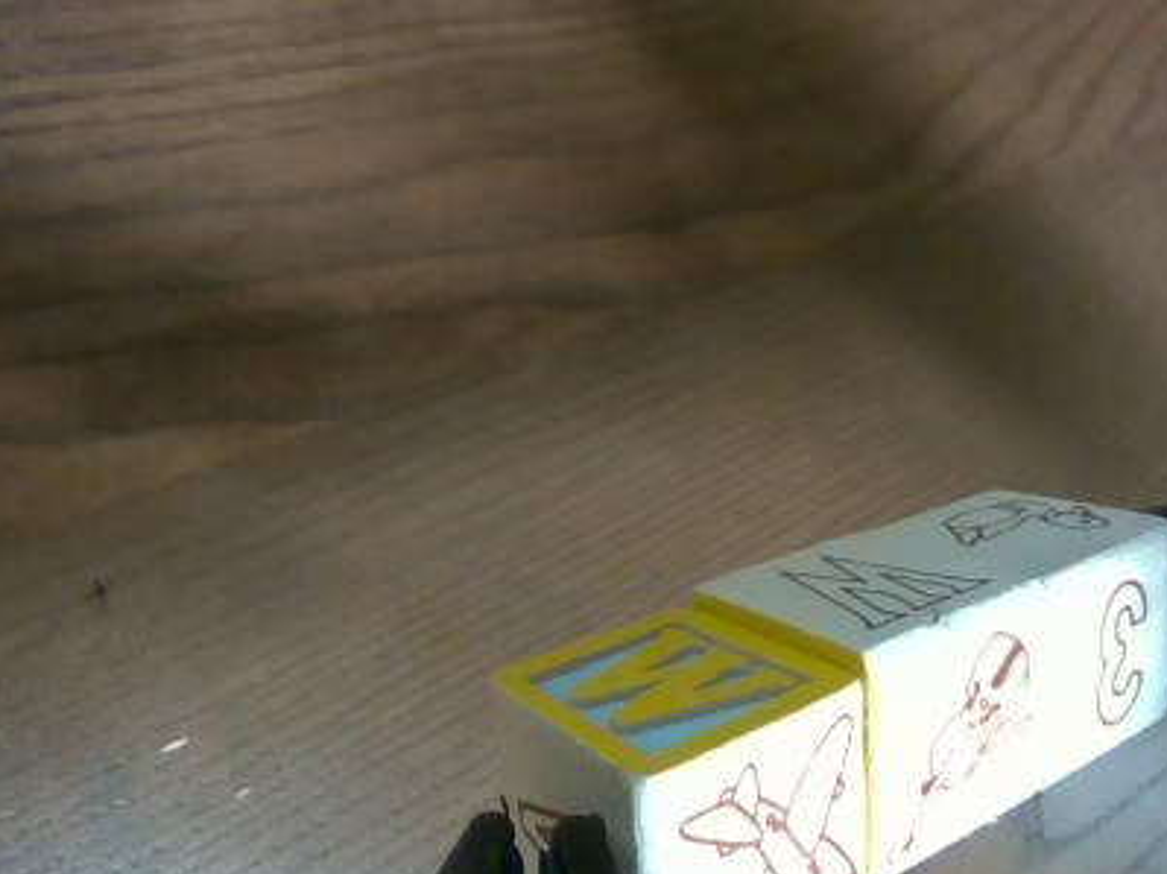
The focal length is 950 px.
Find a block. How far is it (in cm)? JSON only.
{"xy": [992, 609], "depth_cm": 10.6}
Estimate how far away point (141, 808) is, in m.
0.192
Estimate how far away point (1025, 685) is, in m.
0.111
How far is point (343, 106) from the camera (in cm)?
23.6
